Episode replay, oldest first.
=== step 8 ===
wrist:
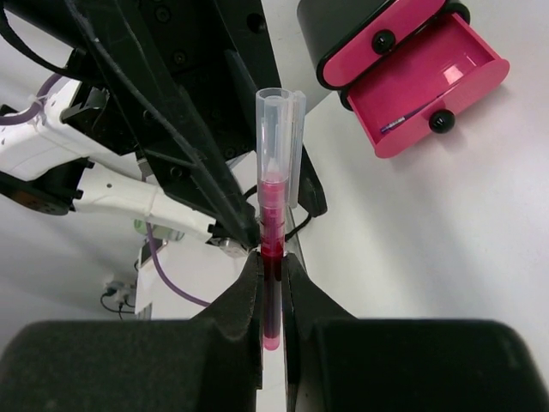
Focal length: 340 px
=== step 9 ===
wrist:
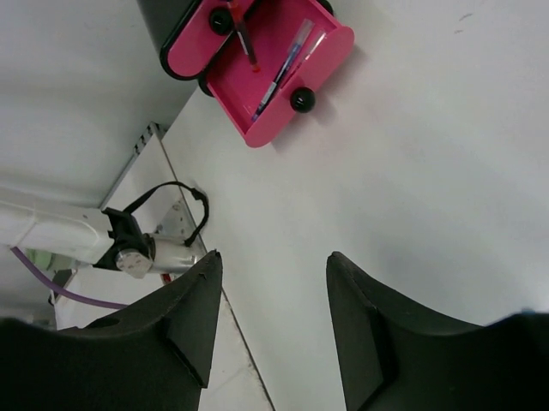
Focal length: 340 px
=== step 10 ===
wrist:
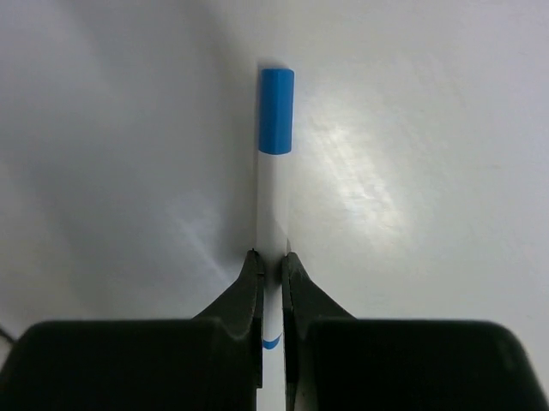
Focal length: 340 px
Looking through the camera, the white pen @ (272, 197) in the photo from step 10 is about 130 millimeters away.
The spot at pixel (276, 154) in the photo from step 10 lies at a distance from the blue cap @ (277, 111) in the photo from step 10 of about 15 millimeters.
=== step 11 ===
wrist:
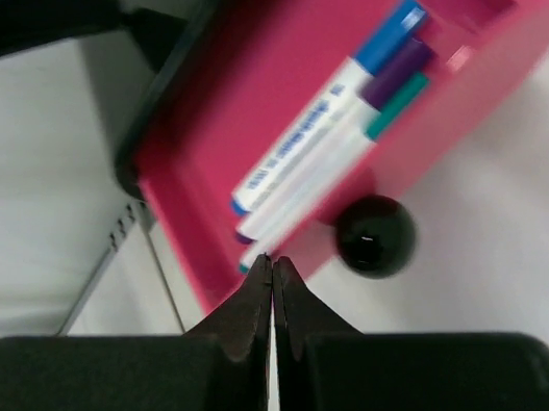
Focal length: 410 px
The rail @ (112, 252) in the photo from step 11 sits 604 millimeters from the camera.
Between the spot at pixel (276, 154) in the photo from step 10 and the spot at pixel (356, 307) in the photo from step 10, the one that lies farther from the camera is the spot at pixel (356, 307) in the photo from step 10.
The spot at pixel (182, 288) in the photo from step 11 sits 470 millimeters from the camera.
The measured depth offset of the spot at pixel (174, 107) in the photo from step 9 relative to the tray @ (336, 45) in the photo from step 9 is 408 millimeters.
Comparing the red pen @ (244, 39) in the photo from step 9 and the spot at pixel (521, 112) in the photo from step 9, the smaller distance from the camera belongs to the spot at pixel (521, 112) in the photo from step 9.
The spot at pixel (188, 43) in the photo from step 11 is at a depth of 174 millimeters.
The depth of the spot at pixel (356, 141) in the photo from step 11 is 169 millimeters.
